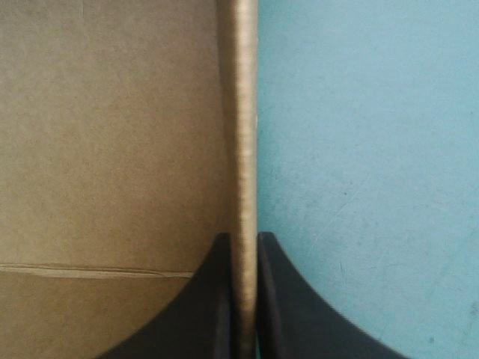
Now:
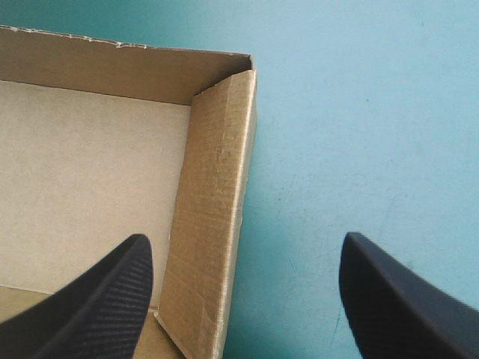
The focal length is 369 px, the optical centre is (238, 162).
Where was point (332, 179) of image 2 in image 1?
[411, 188]
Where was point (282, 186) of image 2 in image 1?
[353, 180]
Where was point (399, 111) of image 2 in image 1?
out of view
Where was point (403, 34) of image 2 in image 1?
out of view
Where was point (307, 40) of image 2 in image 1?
[421, 33]
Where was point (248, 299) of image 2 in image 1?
hidden
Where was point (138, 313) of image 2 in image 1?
on the gripper
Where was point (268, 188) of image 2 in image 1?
[337, 178]
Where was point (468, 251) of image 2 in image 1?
out of view
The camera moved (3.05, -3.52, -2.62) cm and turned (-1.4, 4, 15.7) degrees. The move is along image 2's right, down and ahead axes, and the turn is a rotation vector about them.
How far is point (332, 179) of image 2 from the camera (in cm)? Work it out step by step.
In image 1: (411, 188)
Lens distortion: small
With the camera's turn undone = (411, 188) rotated by (1.4, -4, -15.7) degrees = (380, 136)
Parallax in x = 380 − 332 = 48 px
Pixels from centre = 380 − 238 = 142 px
Depth = (focal length × move right − pixels from centre × move ahead) ÷ parallax = (369 × 3.05 − 142 × (-2.62)) ÷ 48 = (1125.45 − (-372.04)) ÷ 48 = 1497.49 ÷ 48 = 31.2 cm
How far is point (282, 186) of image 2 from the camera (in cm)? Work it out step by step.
In image 1: (353, 180)
Lens distortion: small
With the camera's turn undone = (353, 180) rotated by (1.4, -4, -15.7) degrees = (325, 143)
Parallax in x = 325 − 282 = 43 px
Pixels from centre = 325 − 238 = 87 px
Depth = (focal length × move right − pixels from centre × move ahead) ÷ parallax = (369 × 3.05 − 87 × (-2.62)) ÷ 43 = (1125.45 − (-227.94)) ÷ 43 = 1353.39 ÷ 43 = 31.5 cm
